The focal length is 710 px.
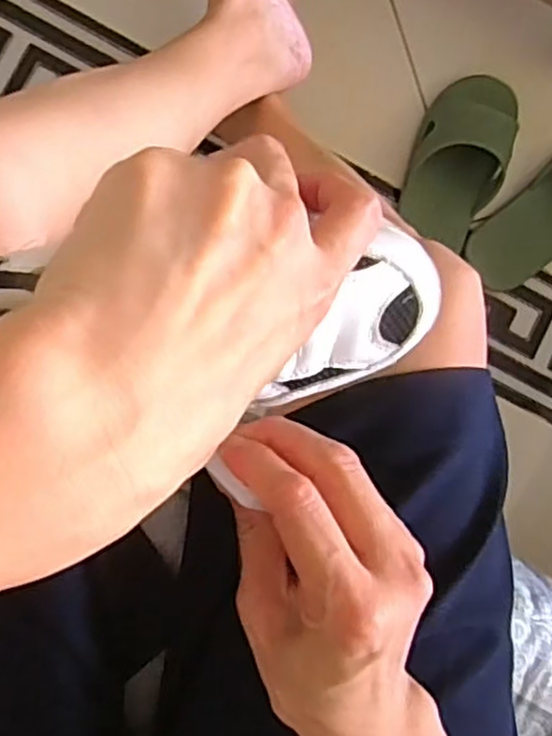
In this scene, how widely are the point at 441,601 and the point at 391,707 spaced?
0.258 feet

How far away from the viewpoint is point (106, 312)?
155 mm

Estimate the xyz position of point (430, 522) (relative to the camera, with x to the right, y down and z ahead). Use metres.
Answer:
(0.075, 0.075, 0.346)

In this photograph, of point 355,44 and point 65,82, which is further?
point 355,44

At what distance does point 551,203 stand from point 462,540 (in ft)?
1.701

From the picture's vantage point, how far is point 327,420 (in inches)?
14.13

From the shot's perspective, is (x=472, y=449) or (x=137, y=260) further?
(x=472, y=449)

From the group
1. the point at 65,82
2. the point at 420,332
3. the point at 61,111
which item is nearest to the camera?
the point at 420,332

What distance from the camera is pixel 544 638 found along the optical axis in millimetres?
439

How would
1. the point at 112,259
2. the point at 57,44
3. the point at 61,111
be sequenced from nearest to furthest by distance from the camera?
the point at 112,259
the point at 61,111
the point at 57,44

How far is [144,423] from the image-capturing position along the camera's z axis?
0.153m

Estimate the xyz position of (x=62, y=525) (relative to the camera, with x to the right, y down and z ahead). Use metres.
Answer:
(-0.043, 0.032, 0.141)

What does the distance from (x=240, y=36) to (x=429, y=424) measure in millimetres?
383

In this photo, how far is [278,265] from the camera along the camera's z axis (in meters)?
0.190

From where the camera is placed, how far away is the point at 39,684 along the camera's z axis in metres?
0.339

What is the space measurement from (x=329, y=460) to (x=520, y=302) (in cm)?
61.4

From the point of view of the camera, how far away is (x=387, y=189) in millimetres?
798

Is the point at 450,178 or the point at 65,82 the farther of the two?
the point at 450,178

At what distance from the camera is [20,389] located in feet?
0.441

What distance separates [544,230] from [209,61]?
1.370 feet

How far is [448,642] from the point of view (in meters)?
0.336

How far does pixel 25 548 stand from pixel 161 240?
0.077 meters

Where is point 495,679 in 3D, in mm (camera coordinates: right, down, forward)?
(111, 158, 364)
